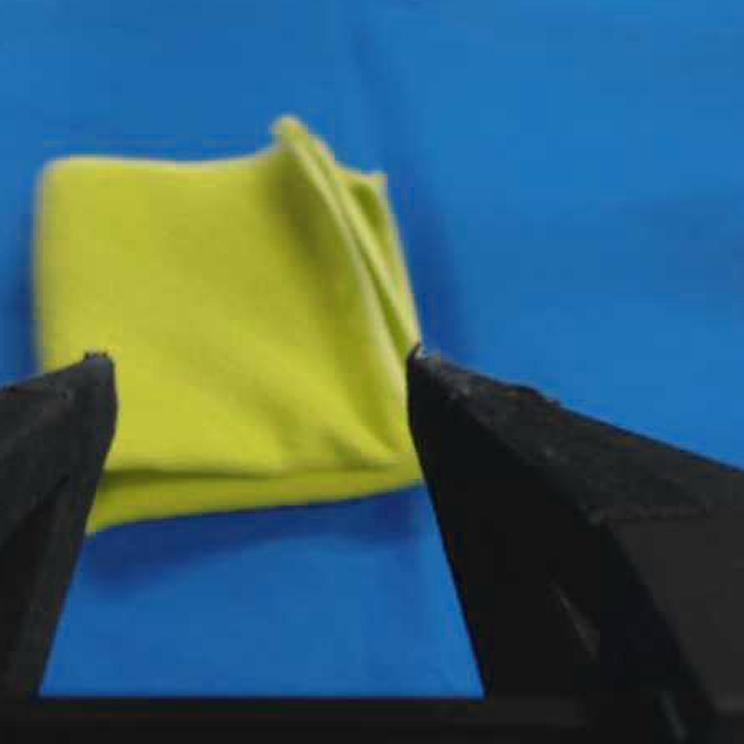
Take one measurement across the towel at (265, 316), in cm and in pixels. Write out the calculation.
True span ≈ 13.6 cm
Opposite edges: (37, 349), (411, 295)
Span in pixels = sqrt((411 - 37)^2 + (349 - 295)^2) = 378 px
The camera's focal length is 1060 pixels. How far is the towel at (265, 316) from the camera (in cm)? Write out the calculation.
Distance from the camera = focal length * true span / span in pixels = 1060 * 13.6 / 378 = 38.1 cm
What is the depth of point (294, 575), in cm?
35.0
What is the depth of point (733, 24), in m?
0.491
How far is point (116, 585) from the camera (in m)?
0.351
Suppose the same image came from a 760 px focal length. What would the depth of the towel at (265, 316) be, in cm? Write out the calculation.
Distance from the camera = focal length * true span / span in pixels = 760 * 13.6 / 378 = 27.3 cm
